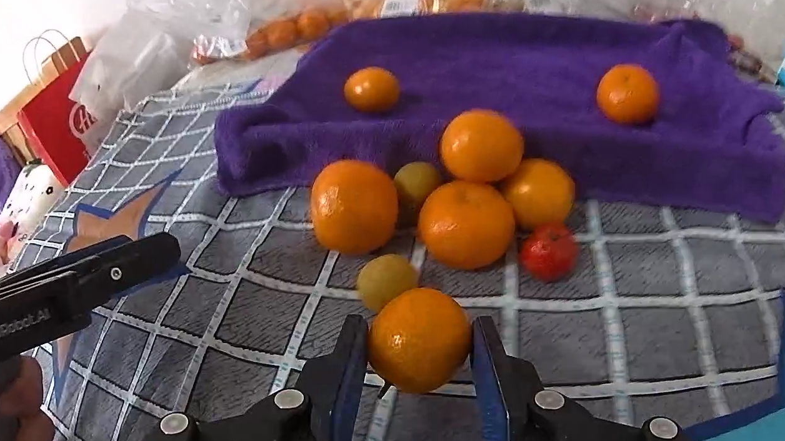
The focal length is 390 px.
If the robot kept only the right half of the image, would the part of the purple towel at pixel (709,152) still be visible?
yes
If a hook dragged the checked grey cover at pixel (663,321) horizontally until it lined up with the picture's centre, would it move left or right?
left
